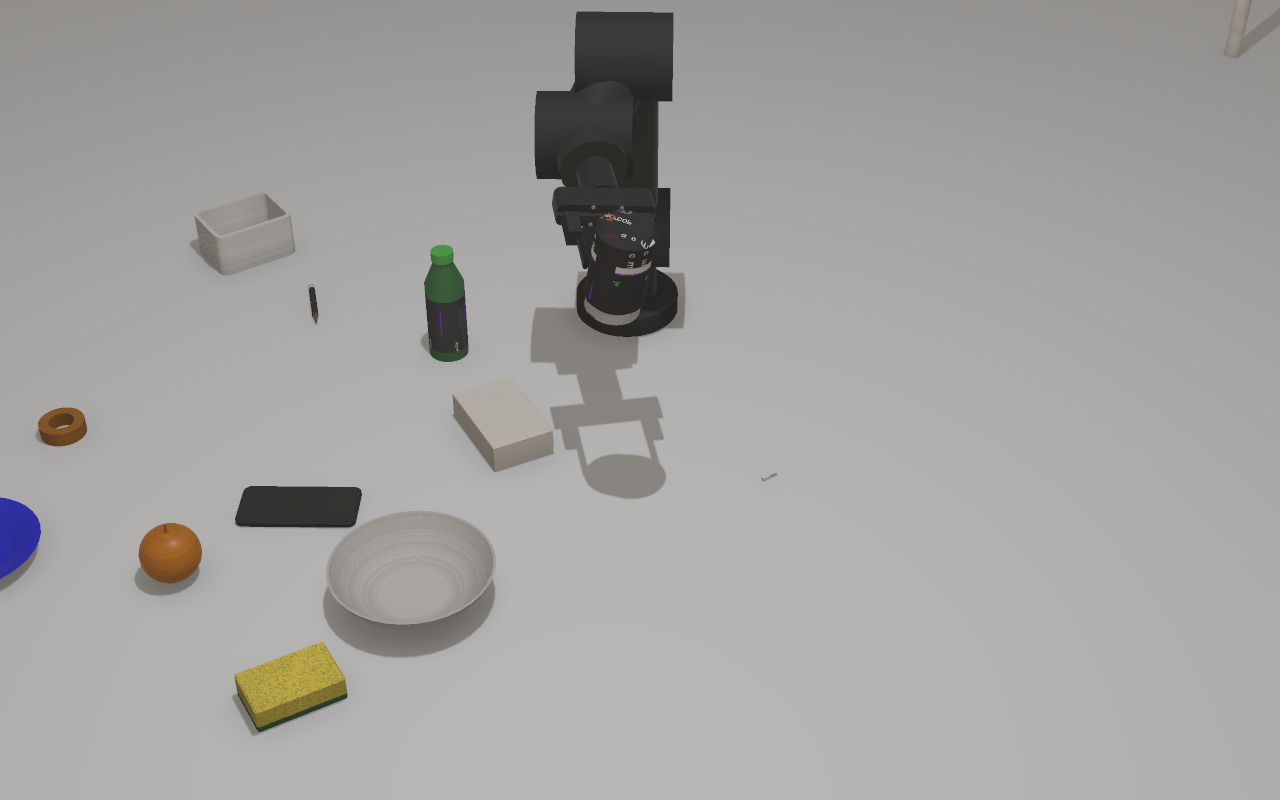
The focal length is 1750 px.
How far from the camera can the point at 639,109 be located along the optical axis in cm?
217.6

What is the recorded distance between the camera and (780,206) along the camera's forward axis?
107.35 inches

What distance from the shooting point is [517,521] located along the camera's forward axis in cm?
212.2

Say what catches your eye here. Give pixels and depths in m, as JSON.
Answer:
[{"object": "bin", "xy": [245, 232], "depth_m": 2.541}, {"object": "jar", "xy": [619, 267], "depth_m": 1.938}]

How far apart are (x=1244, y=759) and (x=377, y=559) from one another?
3.215 feet

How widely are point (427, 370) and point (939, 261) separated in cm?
78.4

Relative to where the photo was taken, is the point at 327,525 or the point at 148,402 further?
the point at 148,402

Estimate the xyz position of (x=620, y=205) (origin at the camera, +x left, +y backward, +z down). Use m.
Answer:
(0.023, -2.043, -0.227)

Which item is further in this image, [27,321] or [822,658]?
[27,321]

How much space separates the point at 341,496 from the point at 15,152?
43.26 inches

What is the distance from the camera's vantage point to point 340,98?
9.895ft

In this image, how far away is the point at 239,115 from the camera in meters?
2.965

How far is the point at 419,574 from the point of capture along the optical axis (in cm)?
203.9

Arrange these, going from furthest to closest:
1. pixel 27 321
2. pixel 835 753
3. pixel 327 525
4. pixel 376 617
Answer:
pixel 27 321, pixel 327 525, pixel 376 617, pixel 835 753

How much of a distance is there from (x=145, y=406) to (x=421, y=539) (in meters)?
0.487

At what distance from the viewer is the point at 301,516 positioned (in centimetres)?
211.5

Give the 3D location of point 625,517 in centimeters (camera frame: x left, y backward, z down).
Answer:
(1.8, -212.8, 14.3)

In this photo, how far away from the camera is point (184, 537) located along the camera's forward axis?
6.581 ft
